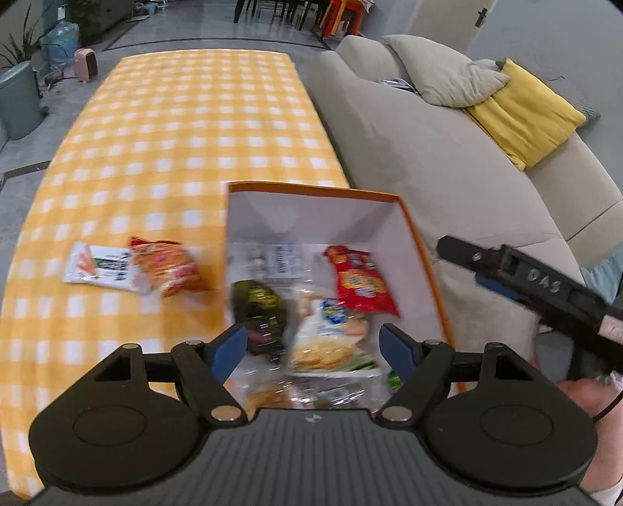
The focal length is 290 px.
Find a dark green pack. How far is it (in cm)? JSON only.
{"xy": [259, 304], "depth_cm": 30.0}
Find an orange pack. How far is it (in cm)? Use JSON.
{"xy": [168, 267], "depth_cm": 27.8}
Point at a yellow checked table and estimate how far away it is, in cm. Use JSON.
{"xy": [175, 136], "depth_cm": 46.4}
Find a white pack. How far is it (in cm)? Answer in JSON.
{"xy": [97, 267], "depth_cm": 29.6}
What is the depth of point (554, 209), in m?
0.723
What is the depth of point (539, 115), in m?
0.677
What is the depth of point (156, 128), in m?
0.467
